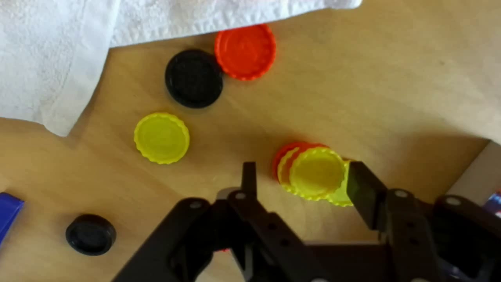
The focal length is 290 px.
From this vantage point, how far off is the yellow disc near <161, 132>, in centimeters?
16.9 cm.
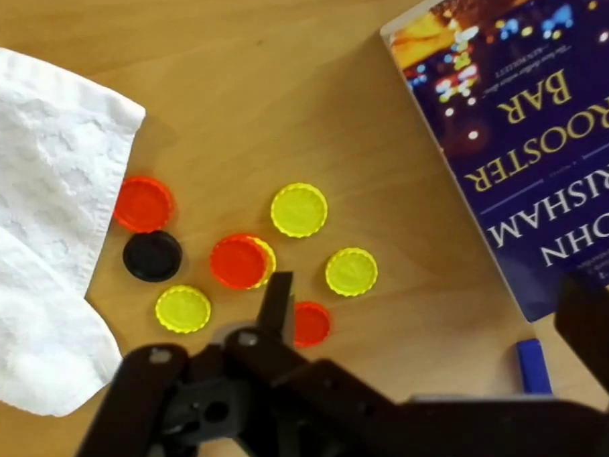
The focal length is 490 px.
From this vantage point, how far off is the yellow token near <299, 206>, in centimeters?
27.7 cm.
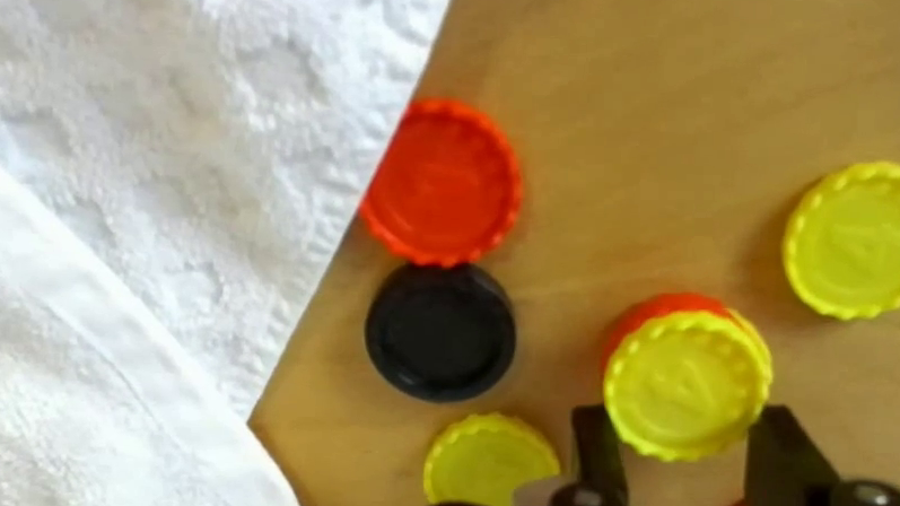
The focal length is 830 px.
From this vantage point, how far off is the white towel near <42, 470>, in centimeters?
17.7 cm.
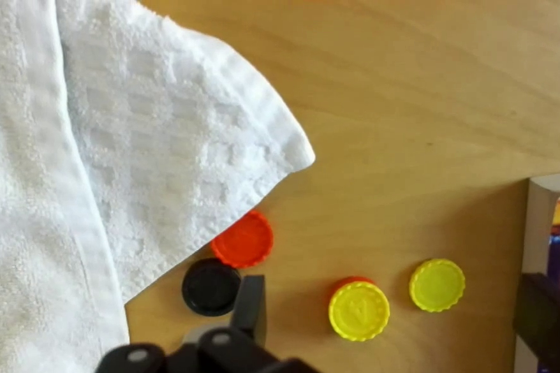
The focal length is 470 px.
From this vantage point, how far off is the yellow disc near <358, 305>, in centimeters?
24.8 cm.
